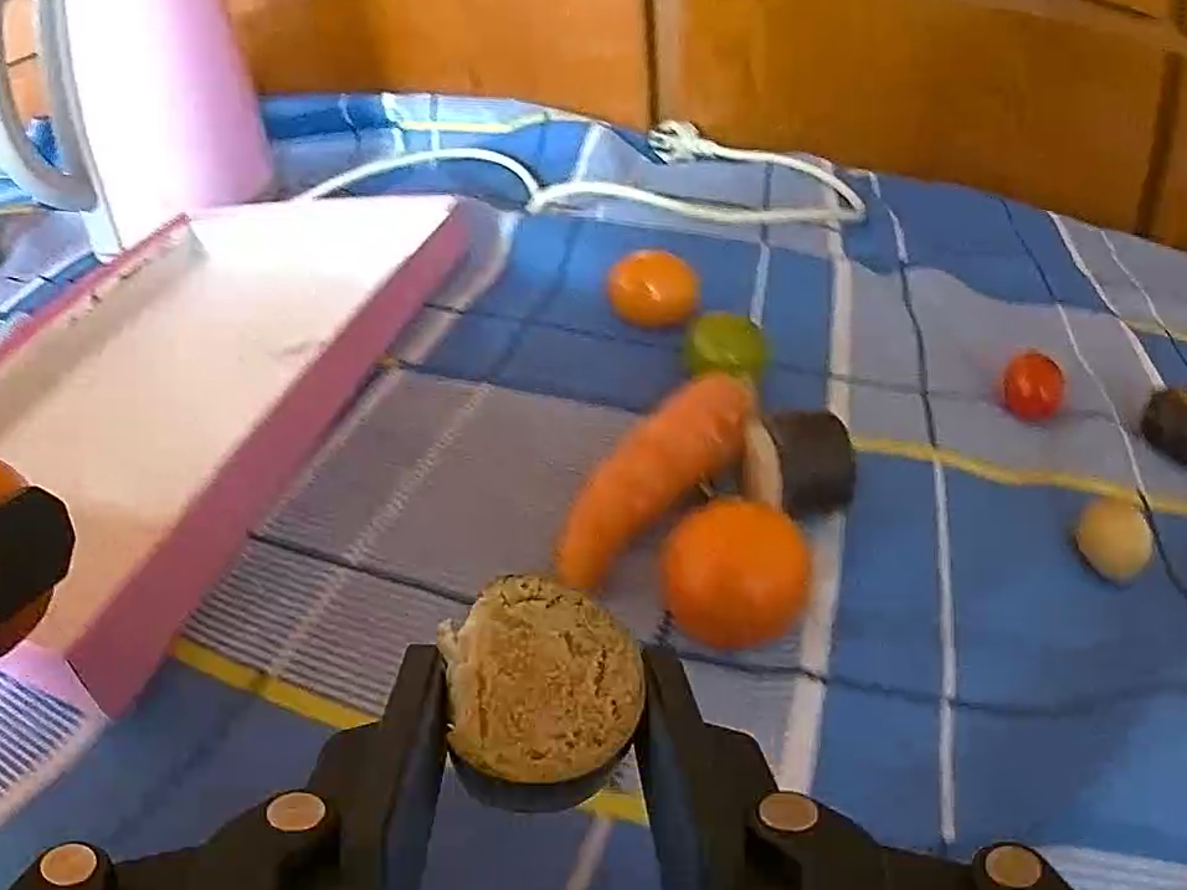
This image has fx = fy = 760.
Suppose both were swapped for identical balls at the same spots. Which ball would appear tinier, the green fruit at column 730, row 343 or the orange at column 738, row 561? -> the green fruit
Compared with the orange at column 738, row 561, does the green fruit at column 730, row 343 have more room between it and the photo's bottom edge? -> yes
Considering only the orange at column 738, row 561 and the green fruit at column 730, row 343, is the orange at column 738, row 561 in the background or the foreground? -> the foreground
